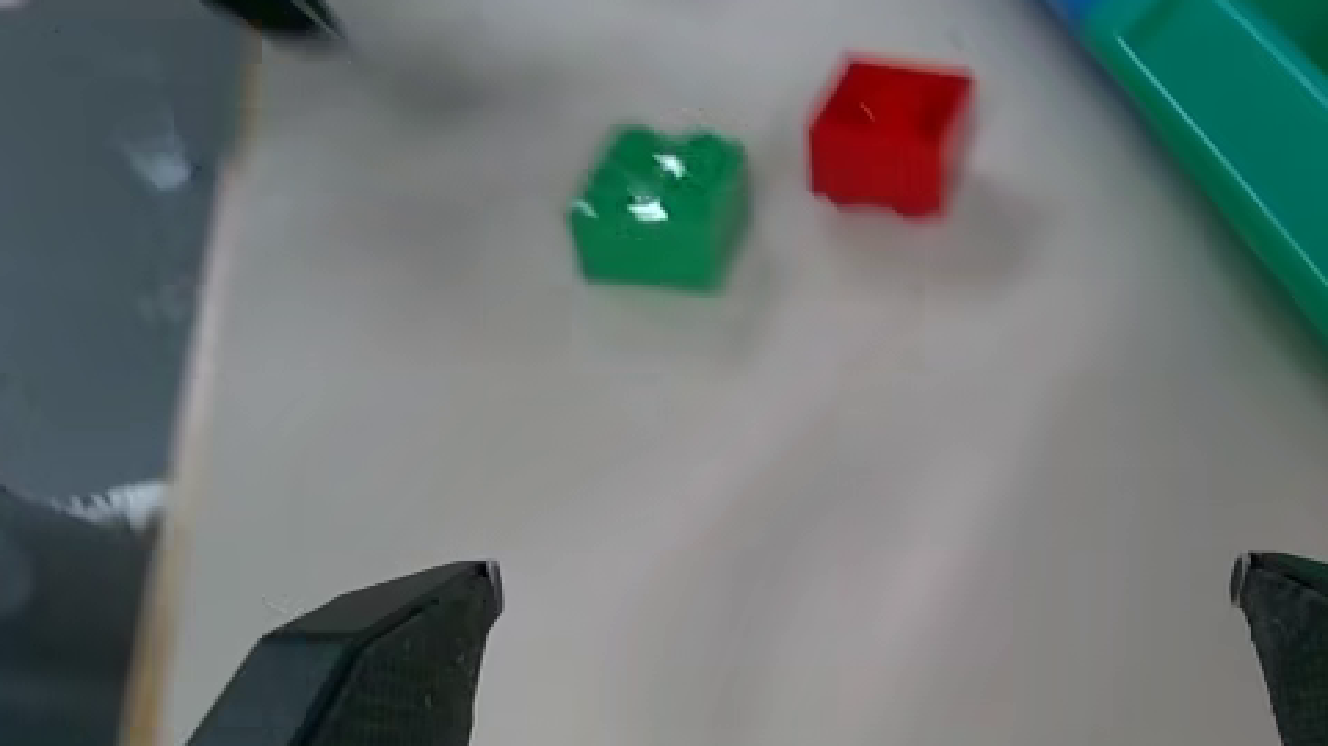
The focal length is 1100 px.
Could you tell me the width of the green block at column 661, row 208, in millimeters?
38 millimeters

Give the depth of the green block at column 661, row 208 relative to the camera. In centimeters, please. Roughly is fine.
Its depth is about 23 centimeters.

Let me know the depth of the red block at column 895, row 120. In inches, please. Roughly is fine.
Roughly 10 inches.

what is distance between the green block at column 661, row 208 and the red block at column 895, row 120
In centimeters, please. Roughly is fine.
Roughly 6 centimeters in a straight line.

